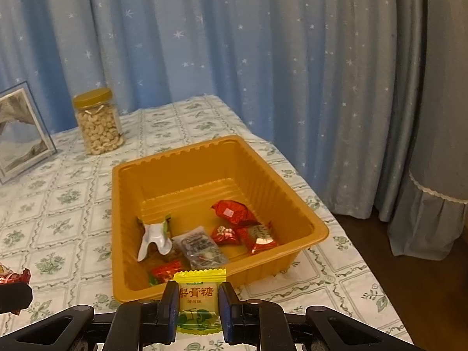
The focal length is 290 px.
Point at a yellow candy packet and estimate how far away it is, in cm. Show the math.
Position in the image: (199, 300)
Endpoints: (198, 269), (203, 335)
Size in the image = √((203 − 198)² + (335 − 269)²) = 66 px
True size ≈ 3.3 cm
Distance from the camera = focal length × true size ÷ size in the image = 290 × 3.3 ÷ 66 = 14.5 cm
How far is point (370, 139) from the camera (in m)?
1.099
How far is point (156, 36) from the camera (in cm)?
78.7
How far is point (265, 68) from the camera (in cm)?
91.8
